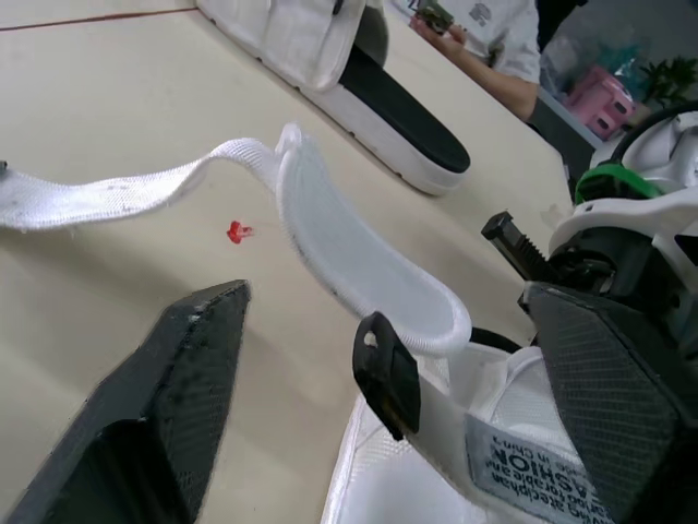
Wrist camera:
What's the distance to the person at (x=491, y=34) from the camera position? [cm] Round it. 101 cm.
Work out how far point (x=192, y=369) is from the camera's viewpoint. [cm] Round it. 7 cm.
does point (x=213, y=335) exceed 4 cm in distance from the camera Yes.
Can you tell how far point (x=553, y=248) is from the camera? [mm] 220 mm.
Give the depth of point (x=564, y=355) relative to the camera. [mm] 86 mm.
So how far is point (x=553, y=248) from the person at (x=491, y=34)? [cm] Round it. 98 cm.
